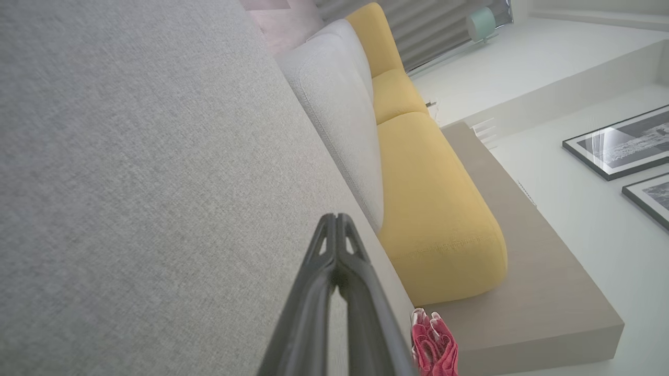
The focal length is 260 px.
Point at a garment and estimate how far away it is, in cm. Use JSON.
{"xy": [434, 344], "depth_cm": 49.2}
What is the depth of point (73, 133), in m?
0.12
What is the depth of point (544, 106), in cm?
173.9
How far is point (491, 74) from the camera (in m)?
2.17
